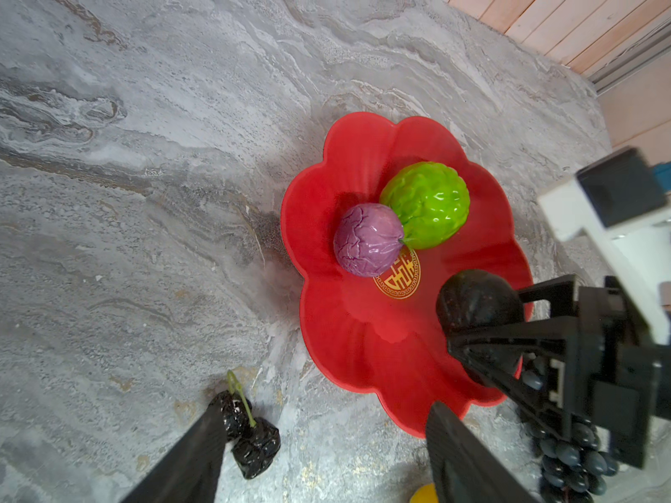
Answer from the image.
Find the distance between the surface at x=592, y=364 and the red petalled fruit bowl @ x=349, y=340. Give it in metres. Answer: The distance is about 0.148 metres.
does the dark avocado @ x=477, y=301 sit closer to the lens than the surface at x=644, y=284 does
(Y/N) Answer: N
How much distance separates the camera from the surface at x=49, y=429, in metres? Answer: I'd estimate 0.156 metres.
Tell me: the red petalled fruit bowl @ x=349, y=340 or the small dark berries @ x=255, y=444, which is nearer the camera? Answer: The nearer one is the small dark berries.
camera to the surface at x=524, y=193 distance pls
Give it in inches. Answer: I'd say 16.2 inches.
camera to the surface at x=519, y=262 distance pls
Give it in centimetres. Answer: 29.3 centimetres, roughly.
